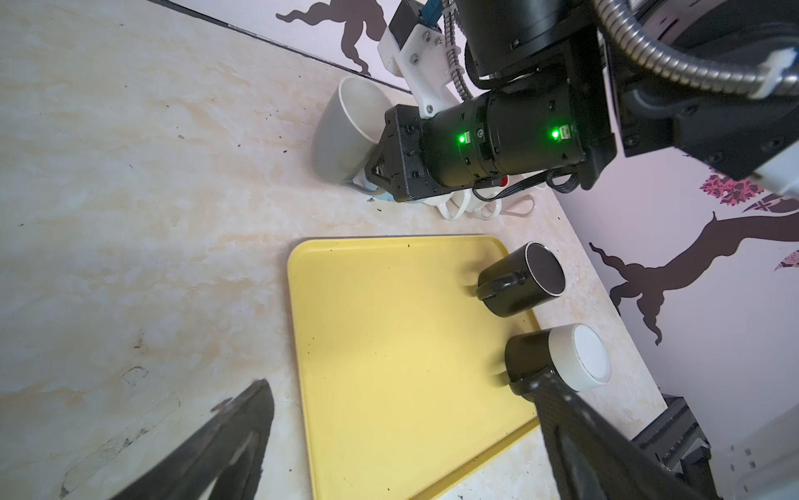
Q: How far is the yellow tray near (412,410) away from the black mug near (520,282) in inches? No need to be exact. Answer in JSON.
A: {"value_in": 8}
Q: From where this photo was taken, how far away is the black mug near (520,282) in inches? No need to be exact. Answer in JSON.
A: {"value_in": 15}
Q: What is the longest measurement of the black mug near (520,282) in inches? No need to be exact. Answer in JSON.
A: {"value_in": 5}
